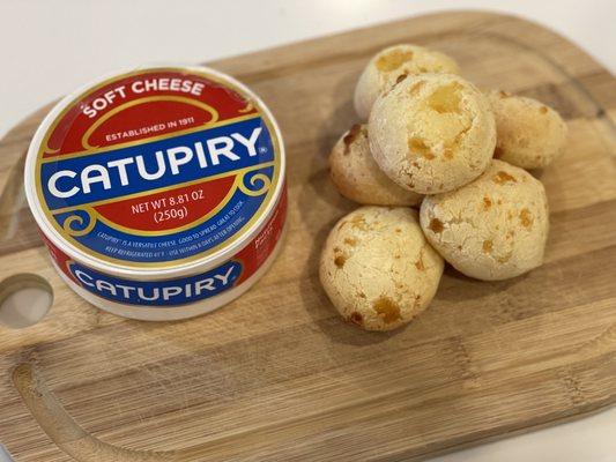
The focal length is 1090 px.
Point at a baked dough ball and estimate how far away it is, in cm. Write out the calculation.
Location: (490, 223)
Opposite edges: (427, 237), (547, 211)
Size in the image = √((547 − 427)² + (237 − 211)²) = 123 px
True size ≈ 5.3 cm
Depth = focal length × true size / size in the image = 1090 × 5.3 / 123 = 47.0 cm
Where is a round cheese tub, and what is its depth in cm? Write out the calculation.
Location: (158, 191)
Opposite edges: (27, 188), (286, 193)
Size in the image = √((286 − 27)² + (193 − 188)²) = 259 px
True size ≈ 11.7 cm
Depth = focal length × true size / size in the image = 1090 × 11.7 / 259 = 49.2 cm
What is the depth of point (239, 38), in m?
0.642
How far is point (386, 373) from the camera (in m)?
0.487
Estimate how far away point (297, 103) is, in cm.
56.5
